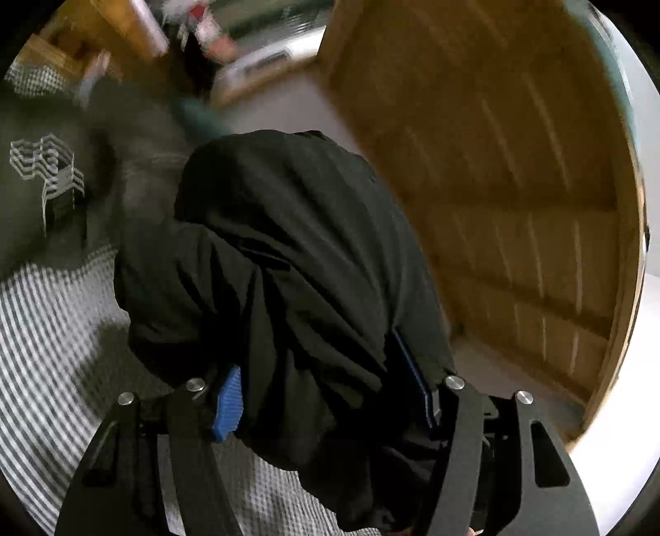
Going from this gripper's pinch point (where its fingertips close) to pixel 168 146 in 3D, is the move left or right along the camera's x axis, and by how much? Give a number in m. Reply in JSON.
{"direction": "left", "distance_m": 0.394}

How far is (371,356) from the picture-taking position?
3.37 inches

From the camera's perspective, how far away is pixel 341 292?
0.283 ft

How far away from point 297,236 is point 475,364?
1.656m

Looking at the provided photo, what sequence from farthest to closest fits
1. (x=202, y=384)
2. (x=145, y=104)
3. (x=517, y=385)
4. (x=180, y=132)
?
(x=517, y=385)
(x=180, y=132)
(x=145, y=104)
(x=202, y=384)

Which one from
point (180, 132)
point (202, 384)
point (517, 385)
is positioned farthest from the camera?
point (517, 385)

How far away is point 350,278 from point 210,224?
60mm

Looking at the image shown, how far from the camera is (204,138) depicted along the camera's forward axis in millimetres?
694

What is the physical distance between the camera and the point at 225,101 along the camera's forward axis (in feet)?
3.546

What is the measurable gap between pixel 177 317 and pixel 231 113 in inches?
56.08

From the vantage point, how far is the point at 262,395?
8.1 centimetres

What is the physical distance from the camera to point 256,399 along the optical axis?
0.262ft

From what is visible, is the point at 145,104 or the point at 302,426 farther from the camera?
the point at 145,104

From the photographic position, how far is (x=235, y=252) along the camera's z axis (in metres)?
0.086

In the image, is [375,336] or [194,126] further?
[194,126]

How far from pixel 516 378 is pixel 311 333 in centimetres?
154.1

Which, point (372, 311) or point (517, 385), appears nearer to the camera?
point (372, 311)

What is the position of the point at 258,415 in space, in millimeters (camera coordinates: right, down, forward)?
(-25, 52, 80)

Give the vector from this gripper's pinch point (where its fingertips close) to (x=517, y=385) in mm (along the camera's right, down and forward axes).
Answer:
(1056, 582, 862)

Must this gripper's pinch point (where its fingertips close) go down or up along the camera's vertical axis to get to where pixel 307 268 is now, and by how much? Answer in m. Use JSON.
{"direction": "up", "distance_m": 0.036}

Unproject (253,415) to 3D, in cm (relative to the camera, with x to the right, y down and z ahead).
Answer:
(-2.6, 5.2, 7.9)

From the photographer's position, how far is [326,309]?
84mm

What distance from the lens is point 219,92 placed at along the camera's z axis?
3.474 ft

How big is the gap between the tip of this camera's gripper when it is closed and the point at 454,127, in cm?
90.4

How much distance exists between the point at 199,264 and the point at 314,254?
0.042 metres

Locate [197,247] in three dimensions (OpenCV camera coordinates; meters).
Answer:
(-0.047, -0.010, 0.085)
